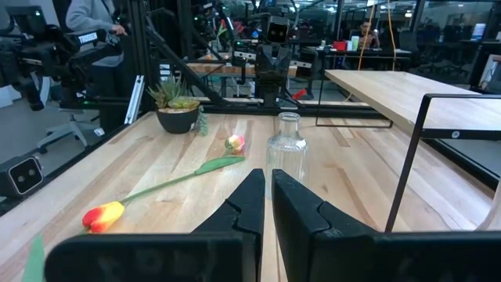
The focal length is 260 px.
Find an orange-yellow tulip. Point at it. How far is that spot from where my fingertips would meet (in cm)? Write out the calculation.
Where the fingertips would meet: pixel (273, 182), depth ≈ 10.9 cm
Orange-yellow tulip: pixel (102, 216), depth ≈ 32.1 cm
Ahead = object depth − fingertip depth = 32.1 − 10.9 = 21.2 cm
Right of the fingertips ≈ -19.8 cm
Down from the fingertips ≈ 8.1 cm
Distance = √(ahead² + right² + down²) = √(21.2² + (-19.8)² + 8.1²) = 30.1 cm
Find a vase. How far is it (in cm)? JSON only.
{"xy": [287, 146], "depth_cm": 33.7}
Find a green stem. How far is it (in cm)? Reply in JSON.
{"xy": [189, 176], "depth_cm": 43.2}
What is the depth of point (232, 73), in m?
1.637
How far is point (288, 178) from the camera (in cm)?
9.4
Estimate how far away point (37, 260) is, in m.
0.273
